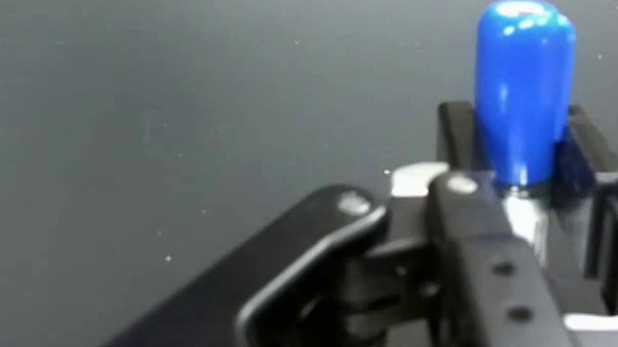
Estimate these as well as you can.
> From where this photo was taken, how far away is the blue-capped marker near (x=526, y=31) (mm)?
About 148 mm
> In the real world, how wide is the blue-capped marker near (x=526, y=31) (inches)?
About 0.8 in
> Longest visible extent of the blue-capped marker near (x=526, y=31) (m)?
About 0.038 m
